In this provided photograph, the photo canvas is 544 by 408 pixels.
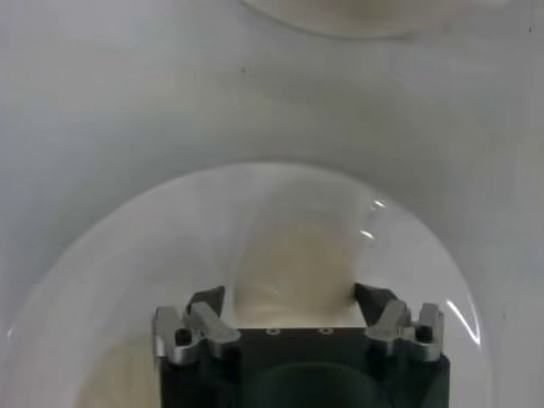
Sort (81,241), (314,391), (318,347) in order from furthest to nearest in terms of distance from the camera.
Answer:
(81,241) → (318,347) → (314,391)

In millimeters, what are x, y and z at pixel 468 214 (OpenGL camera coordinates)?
(148, -8, -273)

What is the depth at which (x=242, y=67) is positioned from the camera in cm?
24.1

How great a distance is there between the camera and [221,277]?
22.9 centimetres

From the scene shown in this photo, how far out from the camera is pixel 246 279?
0.760 ft

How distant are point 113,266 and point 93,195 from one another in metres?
0.05

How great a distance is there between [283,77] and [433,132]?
118 millimetres

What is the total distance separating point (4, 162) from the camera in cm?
21.4

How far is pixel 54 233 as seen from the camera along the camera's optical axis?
219 millimetres

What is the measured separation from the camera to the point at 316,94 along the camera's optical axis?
250 mm

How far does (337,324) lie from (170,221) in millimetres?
137

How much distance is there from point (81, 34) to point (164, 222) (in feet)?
0.41

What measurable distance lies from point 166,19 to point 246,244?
150mm

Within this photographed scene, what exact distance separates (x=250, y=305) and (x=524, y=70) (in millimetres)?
274

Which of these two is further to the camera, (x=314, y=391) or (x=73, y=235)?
(x=73, y=235)

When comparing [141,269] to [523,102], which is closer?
[141,269]

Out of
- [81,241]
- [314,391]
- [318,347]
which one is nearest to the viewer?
[314,391]

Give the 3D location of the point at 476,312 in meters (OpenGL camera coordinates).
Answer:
(0.140, -0.074, -0.245)

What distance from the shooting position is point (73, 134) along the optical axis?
8.70 inches

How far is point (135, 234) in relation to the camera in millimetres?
208

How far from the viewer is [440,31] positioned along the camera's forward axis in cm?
26.9

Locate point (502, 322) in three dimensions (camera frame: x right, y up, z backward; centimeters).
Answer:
(18.0, -9.2, -28.0)
